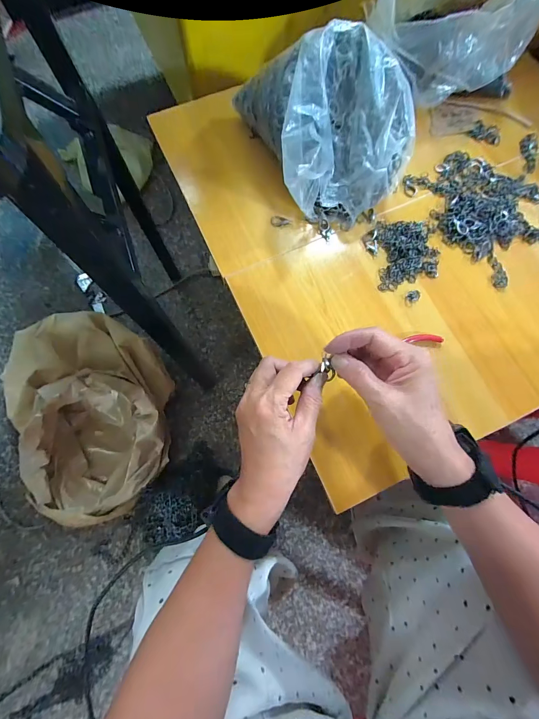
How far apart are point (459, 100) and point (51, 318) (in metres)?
0.905

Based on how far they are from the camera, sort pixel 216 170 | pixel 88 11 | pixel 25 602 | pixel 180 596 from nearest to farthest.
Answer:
pixel 180 596
pixel 216 170
pixel 25 602
pixel 88 11

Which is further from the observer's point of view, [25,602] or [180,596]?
[25,602]

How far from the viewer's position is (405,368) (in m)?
0.255

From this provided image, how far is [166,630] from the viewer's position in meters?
0.260

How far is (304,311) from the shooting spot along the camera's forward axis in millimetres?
379

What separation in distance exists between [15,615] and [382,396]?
97.4 cm

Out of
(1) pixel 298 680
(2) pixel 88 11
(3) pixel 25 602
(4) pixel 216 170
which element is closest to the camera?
(1) pixel 298 680

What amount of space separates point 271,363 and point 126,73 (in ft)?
5.139

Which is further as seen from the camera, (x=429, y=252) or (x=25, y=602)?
(x=25, y=602)

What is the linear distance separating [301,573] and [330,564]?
71mm

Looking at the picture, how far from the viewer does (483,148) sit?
0.453 metres

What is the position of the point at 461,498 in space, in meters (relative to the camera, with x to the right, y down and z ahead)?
(0.154, 0.112, 0.254)

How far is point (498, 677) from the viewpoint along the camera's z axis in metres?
0.300

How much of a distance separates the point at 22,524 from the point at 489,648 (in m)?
0.929

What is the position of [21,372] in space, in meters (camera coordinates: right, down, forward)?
(-0.573, 0.031, 0.731)

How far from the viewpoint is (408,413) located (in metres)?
0.245

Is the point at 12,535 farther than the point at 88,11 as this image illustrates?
No

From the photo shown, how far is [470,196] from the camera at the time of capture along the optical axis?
0.422 m

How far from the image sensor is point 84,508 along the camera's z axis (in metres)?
0.731

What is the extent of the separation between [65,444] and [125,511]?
0.746 feet

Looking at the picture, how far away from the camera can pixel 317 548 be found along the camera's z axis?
75.7 cm

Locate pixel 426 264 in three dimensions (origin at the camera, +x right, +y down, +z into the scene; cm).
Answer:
(19.6, -11.8, 39.4)
